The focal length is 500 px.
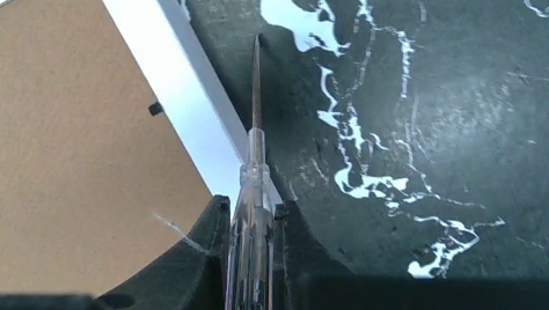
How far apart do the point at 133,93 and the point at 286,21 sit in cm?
6.7

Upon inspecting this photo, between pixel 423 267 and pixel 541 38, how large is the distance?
111 millimetres

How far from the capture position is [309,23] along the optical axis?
0.652 ft

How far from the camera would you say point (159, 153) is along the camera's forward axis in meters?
0.204

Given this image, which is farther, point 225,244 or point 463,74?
point 463,74

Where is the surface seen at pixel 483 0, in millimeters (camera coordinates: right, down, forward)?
(81, -60, 191)

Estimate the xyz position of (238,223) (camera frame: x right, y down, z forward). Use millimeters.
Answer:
(-10, 18, 134)

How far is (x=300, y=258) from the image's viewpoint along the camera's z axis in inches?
3.72

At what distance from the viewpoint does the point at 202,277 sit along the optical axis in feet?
0.283

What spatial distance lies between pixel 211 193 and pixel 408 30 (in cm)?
10.2

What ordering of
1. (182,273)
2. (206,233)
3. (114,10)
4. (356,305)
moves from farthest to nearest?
1. (114,10)
2. (206,233)
3. (182,273)
4. (356,305)

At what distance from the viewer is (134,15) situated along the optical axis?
0.184m

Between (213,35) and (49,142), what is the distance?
0.080 meters

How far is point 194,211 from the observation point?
0.691 feet

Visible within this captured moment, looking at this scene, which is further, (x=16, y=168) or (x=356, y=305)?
(x=16, y=168)

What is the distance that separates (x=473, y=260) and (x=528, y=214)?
3.2 centimetres

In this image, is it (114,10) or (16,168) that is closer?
(114,10)

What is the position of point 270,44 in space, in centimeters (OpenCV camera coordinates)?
(-0.2, -4.5, 20.3)

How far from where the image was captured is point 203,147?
198mm

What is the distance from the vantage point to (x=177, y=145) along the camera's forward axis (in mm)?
203

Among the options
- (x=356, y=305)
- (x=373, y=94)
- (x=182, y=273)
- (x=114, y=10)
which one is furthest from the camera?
(x=373, y=94)

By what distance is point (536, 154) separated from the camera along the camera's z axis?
0.687 ft

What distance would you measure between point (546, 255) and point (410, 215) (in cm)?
6.5
